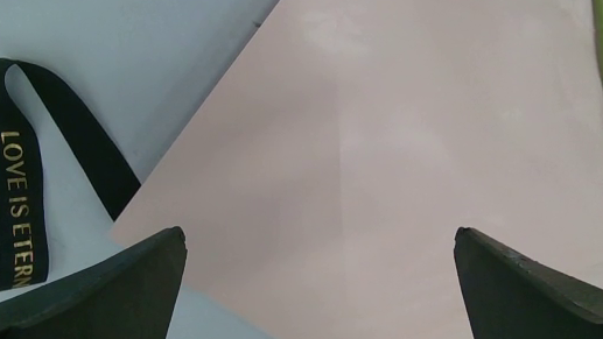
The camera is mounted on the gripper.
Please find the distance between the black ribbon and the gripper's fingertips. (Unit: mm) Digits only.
213
